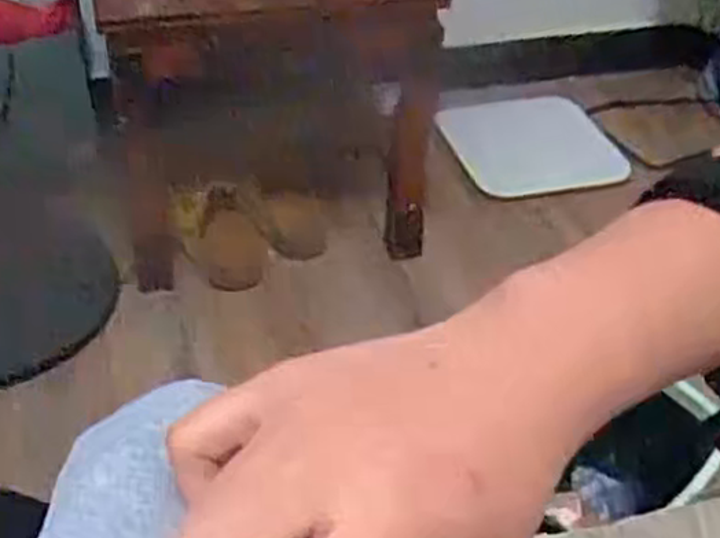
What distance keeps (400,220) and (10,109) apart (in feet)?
2.103

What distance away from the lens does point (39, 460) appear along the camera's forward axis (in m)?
1.274

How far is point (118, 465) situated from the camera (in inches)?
11.97

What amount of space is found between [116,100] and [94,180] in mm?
181

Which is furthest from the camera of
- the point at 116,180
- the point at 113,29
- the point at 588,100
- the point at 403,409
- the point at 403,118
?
the point at 588,100

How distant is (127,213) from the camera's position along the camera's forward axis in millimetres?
1493

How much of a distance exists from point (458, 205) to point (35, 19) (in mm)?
769

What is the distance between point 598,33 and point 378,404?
1.887 metres

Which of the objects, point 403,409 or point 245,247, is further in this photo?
point 245,247

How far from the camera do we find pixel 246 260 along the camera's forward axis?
5.301ft

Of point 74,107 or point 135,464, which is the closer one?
point 135,464

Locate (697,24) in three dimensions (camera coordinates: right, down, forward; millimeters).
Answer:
(674, -492, 2003)

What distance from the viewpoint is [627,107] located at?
80.49 inches

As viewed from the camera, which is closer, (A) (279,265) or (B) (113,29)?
(B) (113,29)

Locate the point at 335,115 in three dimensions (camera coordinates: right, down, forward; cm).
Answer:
(-3.7, -23.6, 151.4)

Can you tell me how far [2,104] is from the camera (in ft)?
4.534

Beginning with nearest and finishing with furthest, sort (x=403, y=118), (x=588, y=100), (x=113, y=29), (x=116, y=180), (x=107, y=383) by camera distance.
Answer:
1. (x=113, y=29)
2. (x=107, y=383)
3. (x=116, y=180)
4. (x=403, y=118)
5. (x=588, y=100)

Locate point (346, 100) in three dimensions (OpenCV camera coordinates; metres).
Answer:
(-0.020, -0.259, 1.517)

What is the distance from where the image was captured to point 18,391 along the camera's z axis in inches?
49.57

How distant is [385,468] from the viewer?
0.268 meters

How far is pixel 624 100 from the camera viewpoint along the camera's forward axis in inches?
80.04

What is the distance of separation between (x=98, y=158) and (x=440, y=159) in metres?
0.575
